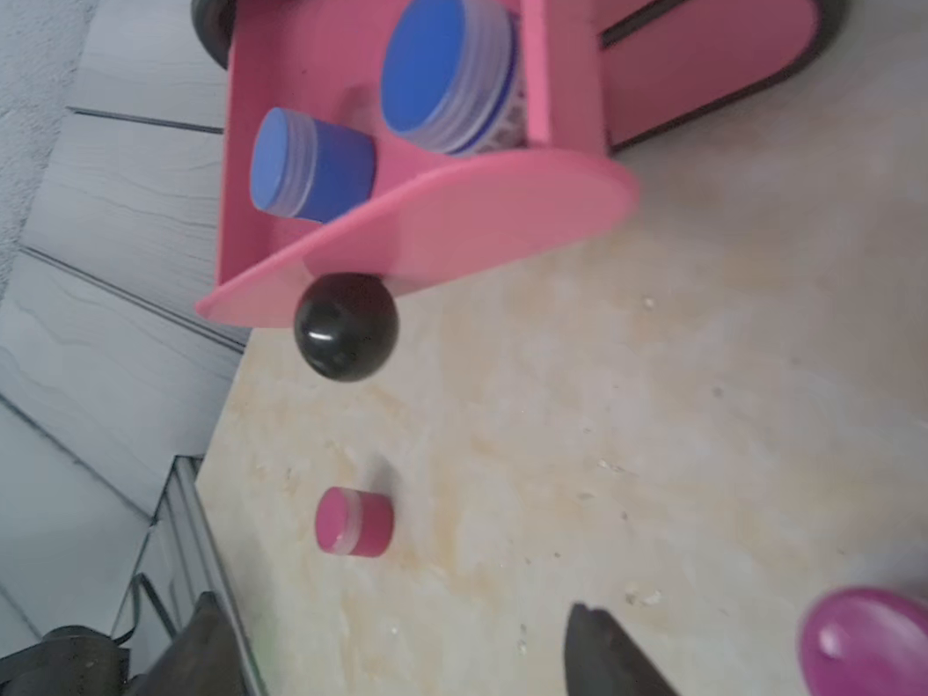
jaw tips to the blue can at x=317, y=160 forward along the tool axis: 11.0 centimetres
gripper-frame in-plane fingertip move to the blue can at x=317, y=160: left 2.7 centimetres, up 3.9 centimetres
